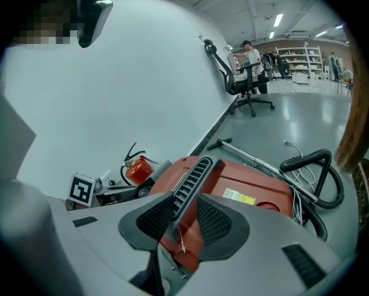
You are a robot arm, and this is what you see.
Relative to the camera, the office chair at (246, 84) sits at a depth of 32 in.
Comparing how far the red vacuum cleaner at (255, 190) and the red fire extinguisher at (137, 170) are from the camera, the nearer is the red vacuum cleaner.
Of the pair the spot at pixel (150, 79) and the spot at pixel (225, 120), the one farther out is the spot at pixel (225, 120).
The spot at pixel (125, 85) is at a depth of 16 in.
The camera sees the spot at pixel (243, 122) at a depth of 38 in.
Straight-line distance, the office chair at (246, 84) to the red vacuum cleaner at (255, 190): 50 in.
